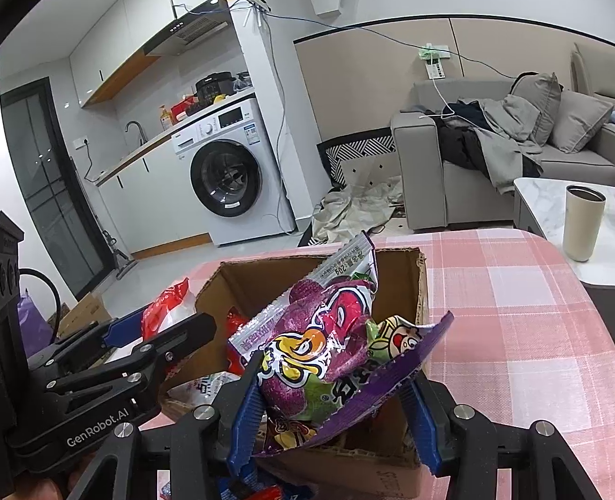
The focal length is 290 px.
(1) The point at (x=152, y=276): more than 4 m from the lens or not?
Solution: no
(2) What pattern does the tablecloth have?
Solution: Pink and white checks
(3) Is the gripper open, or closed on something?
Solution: The gripper is closed on a shiny, colourful snack packet.
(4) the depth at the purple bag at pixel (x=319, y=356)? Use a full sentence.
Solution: The camera depth at the purple bag at pixel (x=319, y=356) is 0.10 m.
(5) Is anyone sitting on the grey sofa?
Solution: No, nobody is sitting on the sofa.
